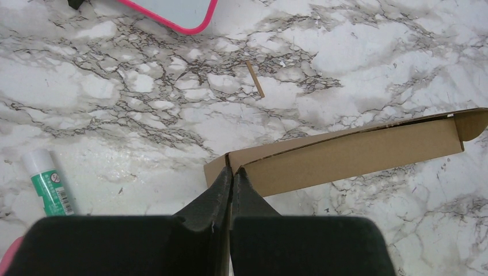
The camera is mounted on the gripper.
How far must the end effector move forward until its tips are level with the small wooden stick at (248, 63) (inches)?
7.5in.
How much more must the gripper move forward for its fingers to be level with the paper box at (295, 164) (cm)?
1.1cm.
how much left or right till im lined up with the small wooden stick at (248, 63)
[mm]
11mm to the right.
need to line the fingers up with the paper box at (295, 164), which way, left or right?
Right.
